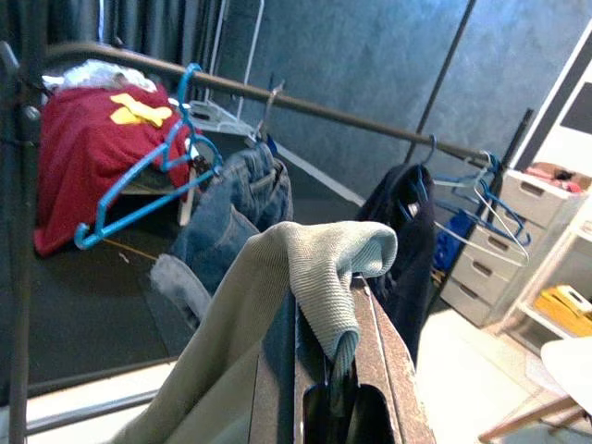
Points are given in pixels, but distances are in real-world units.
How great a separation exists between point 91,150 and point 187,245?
100.5 centimetres

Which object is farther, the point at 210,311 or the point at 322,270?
the point at 210,311

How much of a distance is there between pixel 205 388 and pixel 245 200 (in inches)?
14.65

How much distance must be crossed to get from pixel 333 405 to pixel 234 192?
0.420 meters

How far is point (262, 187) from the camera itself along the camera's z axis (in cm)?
52.1

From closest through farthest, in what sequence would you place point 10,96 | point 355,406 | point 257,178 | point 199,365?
point 355,406
point 199,365
point 10,96
point 257,178

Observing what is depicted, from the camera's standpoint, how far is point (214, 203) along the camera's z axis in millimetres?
438

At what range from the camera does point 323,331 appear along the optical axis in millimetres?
71

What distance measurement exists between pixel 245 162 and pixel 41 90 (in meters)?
0.233

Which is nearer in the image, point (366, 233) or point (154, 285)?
point (366, 233)

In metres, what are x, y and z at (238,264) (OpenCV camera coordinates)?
(-0.021, 0.016, 0.131)

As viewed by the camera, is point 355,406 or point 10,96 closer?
point 355,406

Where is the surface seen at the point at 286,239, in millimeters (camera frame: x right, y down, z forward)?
(-3, 6, 103)

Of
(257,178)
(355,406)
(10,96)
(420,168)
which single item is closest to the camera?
(355,406)

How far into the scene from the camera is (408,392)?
6.5 cm

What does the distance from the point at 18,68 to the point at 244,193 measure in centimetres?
26.7

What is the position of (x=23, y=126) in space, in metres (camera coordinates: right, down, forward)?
(-0.281, -0.093, 0.380)

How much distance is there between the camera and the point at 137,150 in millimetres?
1290

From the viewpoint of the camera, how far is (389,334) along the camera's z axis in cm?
7.7

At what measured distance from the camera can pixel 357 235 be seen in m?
0.093

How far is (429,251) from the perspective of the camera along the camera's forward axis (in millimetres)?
790

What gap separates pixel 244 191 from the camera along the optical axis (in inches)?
19.48
